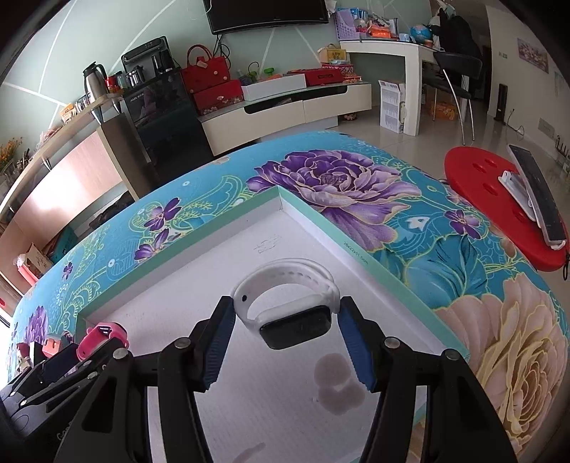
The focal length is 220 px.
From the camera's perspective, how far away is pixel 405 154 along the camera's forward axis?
1117mm

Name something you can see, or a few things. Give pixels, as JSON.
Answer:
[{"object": "red stool", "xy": [488, 185]}, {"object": "white watch band", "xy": [290, 303]}]

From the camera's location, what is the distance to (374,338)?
78mm

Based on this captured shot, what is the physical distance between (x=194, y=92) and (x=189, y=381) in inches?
57.70

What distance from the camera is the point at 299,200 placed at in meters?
0.204

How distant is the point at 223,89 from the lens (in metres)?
1.065

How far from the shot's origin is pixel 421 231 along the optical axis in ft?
0.600

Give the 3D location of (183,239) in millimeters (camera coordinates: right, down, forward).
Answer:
(-101, -6, 203)

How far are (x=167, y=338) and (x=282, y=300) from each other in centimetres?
11.0

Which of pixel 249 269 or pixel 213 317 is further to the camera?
pixel 249 269

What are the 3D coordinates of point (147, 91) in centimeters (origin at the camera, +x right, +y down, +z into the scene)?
(-67.4, -75.6, 71.6)

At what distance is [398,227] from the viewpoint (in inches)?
7.57

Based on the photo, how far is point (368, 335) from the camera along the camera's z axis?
80mm

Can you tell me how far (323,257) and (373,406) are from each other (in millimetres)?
130

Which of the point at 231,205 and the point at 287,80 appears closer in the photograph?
the point at 231,205

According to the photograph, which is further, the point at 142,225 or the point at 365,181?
the point at 142,225

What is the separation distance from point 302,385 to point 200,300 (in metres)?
0.116

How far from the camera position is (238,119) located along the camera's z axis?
3.576 ft
